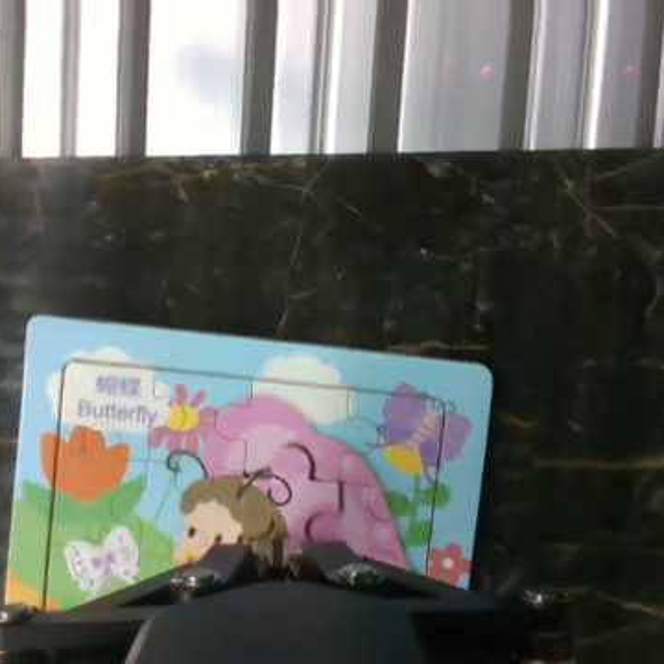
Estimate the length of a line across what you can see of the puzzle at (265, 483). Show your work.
Actual span: about 14.7 cm
Endpoints: (19, 460), (476, 503)
Apparent span = sqrt((476 - 19)^2 + (503 - 460)^2) = 459 px
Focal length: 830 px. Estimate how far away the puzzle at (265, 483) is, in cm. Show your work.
Distance from the camera = focal length * actual span / apparent span = 830 * 14.7 / 459 = 26.6 cm
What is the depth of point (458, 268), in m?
0.26
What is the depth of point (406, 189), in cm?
25.8
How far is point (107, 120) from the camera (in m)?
0.26
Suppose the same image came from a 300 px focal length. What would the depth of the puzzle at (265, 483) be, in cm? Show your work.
Distance from the camera = focal length * actual span / apparent span = 300 * 14.7 / 459 = 9.6 cm
